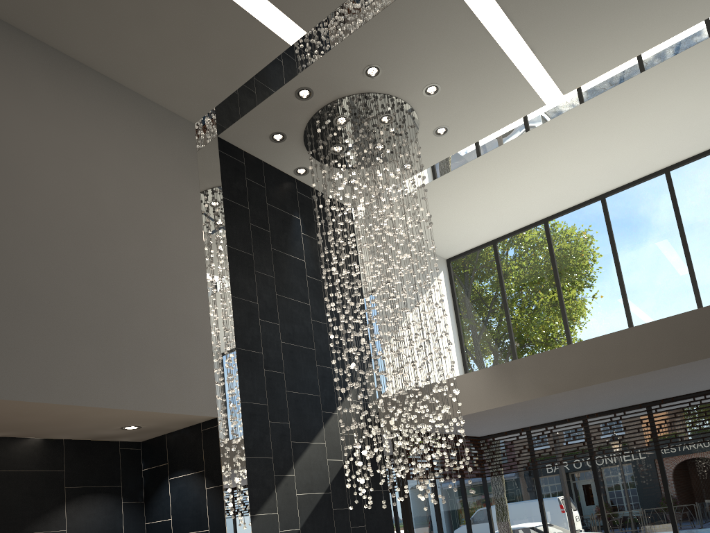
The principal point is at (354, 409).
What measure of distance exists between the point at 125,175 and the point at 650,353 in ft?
17.5

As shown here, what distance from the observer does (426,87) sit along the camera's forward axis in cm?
614

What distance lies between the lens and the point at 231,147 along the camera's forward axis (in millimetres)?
6616

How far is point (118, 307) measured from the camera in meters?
5.07

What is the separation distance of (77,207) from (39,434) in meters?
2.04

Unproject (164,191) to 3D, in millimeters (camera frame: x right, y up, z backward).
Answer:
(-1827, 2101, -5739)

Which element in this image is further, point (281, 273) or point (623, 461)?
point (623, 461)

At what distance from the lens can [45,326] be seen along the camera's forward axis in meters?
4.54

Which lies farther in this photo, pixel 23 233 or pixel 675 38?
pixel 675 38

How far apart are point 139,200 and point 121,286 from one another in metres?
0.92

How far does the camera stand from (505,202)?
28.4 ft

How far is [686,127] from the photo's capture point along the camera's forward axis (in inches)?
290

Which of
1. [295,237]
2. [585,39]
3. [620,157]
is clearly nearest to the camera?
[585,39]

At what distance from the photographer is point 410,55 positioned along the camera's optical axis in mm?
5686

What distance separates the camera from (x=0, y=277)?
171 inches

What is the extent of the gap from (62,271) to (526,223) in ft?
23.1

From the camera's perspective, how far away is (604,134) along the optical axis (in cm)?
731

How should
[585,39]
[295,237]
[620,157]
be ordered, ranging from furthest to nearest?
[620,157] > [295,237] > [585,39]

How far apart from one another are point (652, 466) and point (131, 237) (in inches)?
276

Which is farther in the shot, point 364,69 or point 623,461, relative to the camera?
point 623,461

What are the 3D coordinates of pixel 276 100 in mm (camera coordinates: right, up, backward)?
(-797, 3137, -6056)

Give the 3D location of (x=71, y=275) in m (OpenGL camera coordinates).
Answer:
(-2.28, 1.08, -4.79)

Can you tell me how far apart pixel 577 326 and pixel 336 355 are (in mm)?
3885
